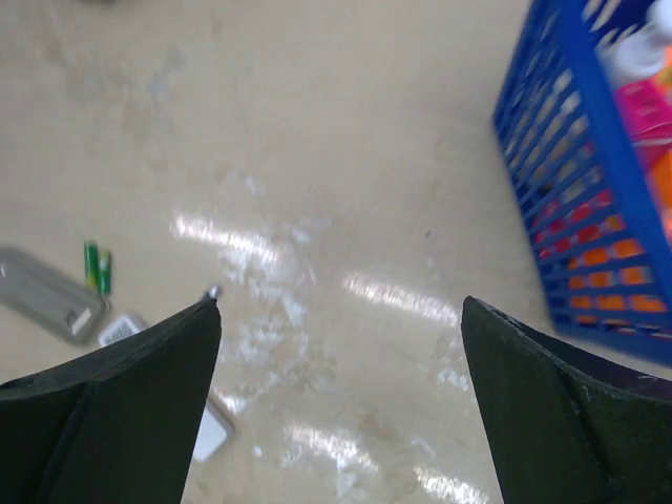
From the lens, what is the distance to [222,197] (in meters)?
0.416

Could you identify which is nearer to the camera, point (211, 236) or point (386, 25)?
point (211, 236)

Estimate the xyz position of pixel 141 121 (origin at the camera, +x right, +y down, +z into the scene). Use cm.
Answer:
(-21.6, -14.6, 43.6)

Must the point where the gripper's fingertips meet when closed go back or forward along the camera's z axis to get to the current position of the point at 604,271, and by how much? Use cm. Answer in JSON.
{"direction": "forward", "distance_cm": 11.4}

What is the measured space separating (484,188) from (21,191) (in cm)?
47.6

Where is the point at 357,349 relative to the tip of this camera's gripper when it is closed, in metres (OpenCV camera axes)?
(0.014, 0.066, 0.235)

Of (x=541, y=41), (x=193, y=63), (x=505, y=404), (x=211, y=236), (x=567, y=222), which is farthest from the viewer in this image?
(x=193, y=63)

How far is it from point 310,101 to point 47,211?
294 mm

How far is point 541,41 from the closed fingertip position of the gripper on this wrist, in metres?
0.239

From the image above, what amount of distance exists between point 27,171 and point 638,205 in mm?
532

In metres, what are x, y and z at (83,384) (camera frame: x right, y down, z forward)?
(-0.047, 0.023, 0.073)

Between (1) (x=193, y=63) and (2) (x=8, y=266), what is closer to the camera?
(2) (x=8, y=266)

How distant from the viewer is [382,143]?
421 millimetres

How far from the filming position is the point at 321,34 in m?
0.447

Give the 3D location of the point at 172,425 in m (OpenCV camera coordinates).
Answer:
(-0.045, 0.044, 0.107)

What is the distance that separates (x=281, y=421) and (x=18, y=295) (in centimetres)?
27.4

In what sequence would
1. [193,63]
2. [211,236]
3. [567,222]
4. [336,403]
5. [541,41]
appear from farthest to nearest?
[193,63] → [211,236] → [336,403] → [567,222] → [541,41]

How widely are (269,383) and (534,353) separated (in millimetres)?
325

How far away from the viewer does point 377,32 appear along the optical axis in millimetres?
445

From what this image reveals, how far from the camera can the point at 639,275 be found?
0.226 meters

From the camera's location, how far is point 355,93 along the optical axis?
0.432 metres

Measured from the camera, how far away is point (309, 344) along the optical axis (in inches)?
15.23

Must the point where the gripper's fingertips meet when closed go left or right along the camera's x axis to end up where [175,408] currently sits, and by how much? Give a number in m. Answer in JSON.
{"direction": "left", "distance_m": 0.043}

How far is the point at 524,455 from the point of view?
9.7cm

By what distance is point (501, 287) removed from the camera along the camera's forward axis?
0.390m

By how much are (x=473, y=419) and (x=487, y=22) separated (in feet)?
1.340

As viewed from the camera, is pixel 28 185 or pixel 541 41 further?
pixel 28 185
